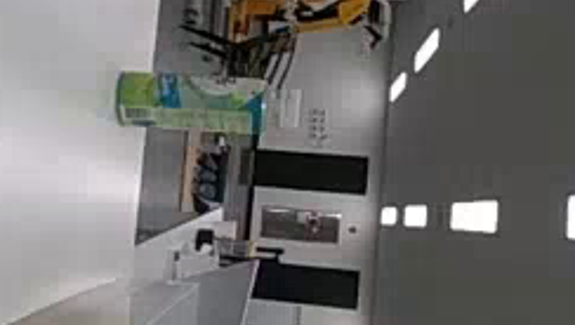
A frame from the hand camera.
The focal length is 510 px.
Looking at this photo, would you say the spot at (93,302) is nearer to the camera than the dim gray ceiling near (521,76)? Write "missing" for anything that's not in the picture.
Yes.
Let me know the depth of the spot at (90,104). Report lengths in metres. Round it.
0.4 m.
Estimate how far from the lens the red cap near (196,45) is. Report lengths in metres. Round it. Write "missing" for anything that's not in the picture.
missing
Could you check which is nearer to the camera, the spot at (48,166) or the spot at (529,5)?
The spot at (48,166).
